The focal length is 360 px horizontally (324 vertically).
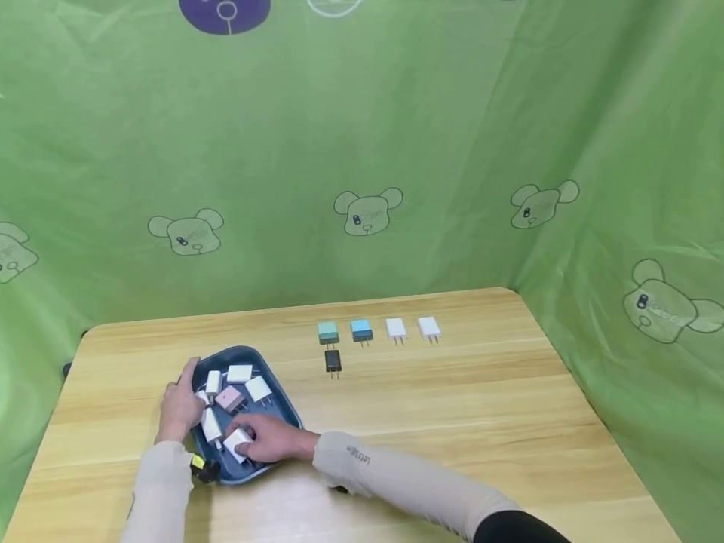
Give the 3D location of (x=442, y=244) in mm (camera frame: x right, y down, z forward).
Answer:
(160, -62, 768)

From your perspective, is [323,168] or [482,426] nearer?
[323,168]

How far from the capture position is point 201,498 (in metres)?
0.56

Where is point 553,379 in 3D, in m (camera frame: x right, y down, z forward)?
(0.370, 0.235, 0.774)

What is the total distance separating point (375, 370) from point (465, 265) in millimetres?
322

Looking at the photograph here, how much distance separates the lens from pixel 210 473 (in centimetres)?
50.2

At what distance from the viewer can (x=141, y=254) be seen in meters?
0.60

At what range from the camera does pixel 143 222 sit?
1.806 feet

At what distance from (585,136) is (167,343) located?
85.7cm

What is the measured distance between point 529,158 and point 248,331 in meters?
0.64

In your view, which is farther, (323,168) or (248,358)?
(248,358)

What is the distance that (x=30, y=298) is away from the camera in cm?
58.1

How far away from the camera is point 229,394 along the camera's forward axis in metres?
0.65

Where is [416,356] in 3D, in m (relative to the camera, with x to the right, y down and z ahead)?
(0.110, 0.193, 0.775)

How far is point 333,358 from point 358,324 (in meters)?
0.10

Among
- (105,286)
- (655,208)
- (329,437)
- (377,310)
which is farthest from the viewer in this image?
(377,310)

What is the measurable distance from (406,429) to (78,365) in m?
0.66

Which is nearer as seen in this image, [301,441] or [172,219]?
[301,441]

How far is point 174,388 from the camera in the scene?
59.5 centimetres

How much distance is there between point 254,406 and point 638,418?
617mm

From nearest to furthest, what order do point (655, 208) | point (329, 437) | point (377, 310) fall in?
point (329, 437), point (655, 208), point (377, 310)

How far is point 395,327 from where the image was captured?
2.627ft

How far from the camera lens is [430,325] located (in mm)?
816
